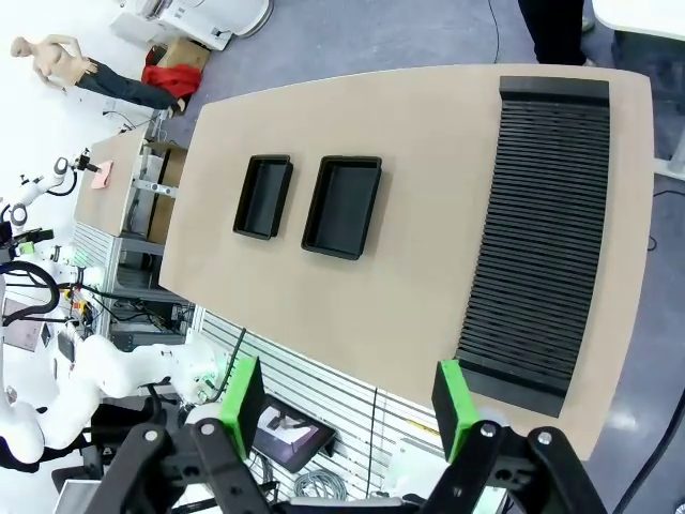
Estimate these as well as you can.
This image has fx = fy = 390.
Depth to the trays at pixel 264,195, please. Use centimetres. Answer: 86.7 cm
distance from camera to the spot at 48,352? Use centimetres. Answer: 239.4 cm
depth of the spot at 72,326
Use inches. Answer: 79.3 in
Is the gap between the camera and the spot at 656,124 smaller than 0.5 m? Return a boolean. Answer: false
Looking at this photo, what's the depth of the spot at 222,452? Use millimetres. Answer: 87 mm
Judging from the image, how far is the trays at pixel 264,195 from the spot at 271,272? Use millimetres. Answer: 185 mm
